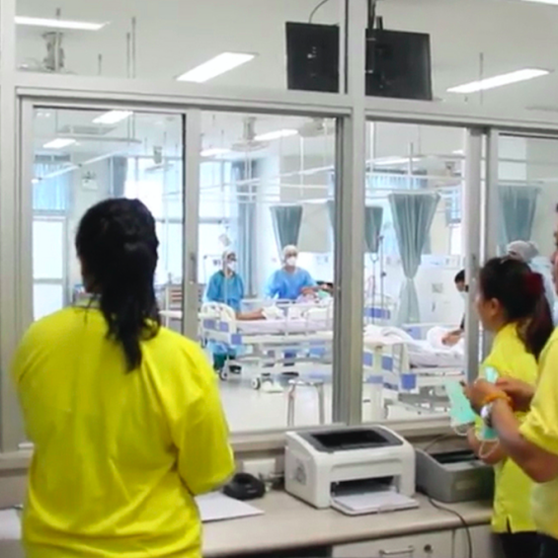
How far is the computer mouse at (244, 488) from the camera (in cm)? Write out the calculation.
Edge pixels: (223, 488), (265, 488)
True size ≈ 15.0 cm
Size in pixels = 265 - 223 = 42 px
Focal length ≈ 830 px
Depth = focal length · true size / size in pixels = 830 · 15.0 / 42 = 296.4 cm
